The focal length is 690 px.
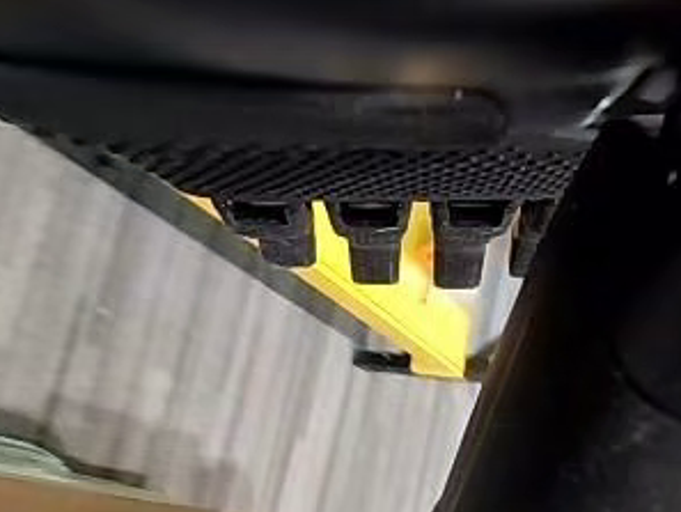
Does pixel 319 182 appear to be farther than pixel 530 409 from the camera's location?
Yes

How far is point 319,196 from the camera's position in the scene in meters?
0.107

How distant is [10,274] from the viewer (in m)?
0.683

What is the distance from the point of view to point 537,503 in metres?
0.066

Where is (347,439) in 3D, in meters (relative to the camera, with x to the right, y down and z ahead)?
(0.010, 0.289, 1.073)

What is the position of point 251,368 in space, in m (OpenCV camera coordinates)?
(-0.116, 0.148, 0.914)

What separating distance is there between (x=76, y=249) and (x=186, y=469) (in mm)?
292

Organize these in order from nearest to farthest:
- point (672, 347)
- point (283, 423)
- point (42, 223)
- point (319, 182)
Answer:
point (672, 347) → point (319, 182) → point (42, 223) → point (283, 423)

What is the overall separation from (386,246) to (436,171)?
0.058m

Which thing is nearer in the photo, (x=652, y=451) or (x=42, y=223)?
(x=652, y=451)

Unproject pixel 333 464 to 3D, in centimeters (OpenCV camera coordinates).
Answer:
(-1.2, 32.1, 104.8)

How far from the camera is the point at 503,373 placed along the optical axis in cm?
7.2

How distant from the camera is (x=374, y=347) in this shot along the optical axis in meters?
1.107

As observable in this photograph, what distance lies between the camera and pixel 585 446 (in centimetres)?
6.1

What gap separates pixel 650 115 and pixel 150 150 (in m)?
0.054

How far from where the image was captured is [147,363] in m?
0.798

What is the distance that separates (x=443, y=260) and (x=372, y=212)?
27 mm

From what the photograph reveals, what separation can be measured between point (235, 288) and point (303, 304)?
0.127m

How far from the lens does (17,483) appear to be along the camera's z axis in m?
0.524

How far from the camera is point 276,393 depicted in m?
0.954

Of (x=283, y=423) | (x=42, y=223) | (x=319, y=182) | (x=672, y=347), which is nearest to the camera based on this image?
(x=672, y=347)

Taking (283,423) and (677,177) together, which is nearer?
(677,177)

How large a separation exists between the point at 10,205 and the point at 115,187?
0.111 meters
